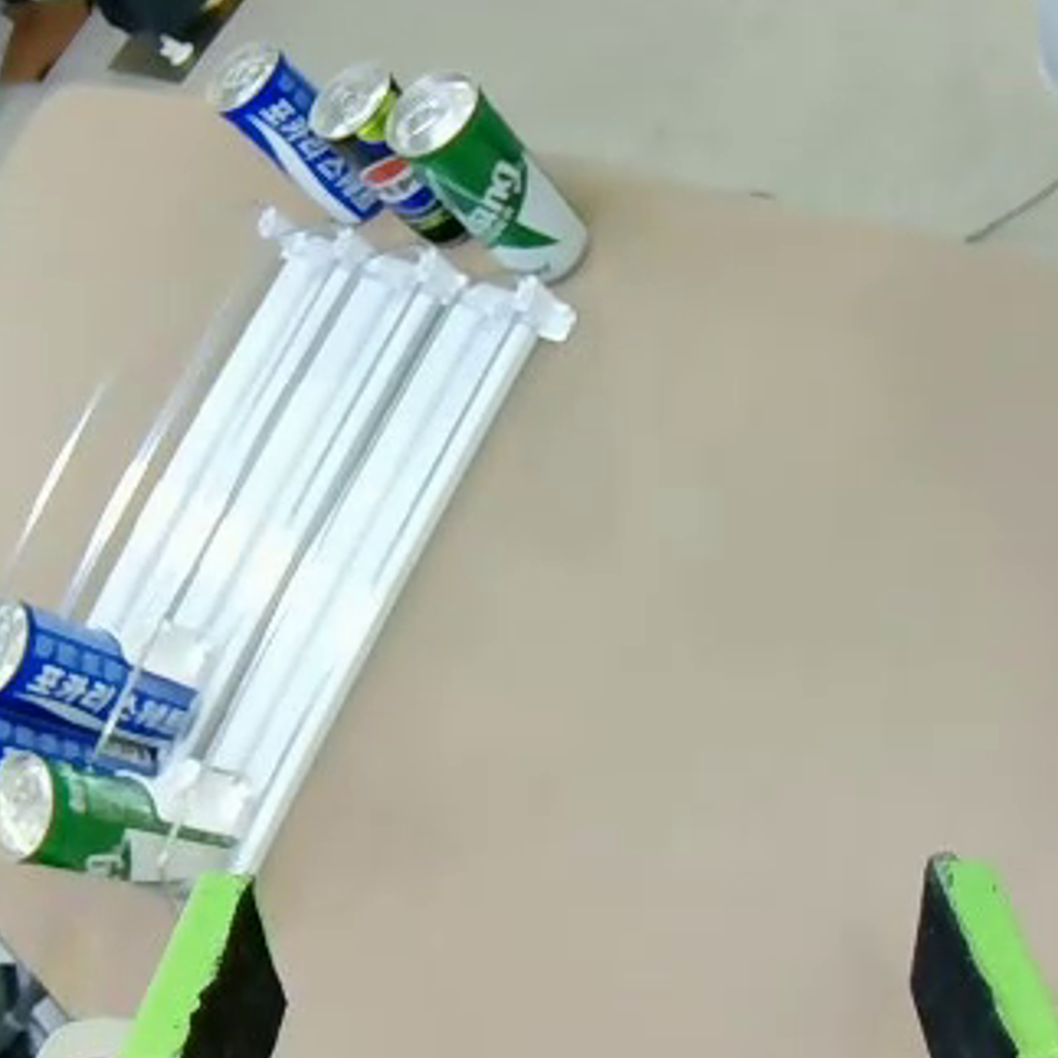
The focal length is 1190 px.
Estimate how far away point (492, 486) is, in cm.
62.3
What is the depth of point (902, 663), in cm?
50.2
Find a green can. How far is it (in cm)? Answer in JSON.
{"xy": [447, 129], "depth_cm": 54.7}
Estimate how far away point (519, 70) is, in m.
2.038
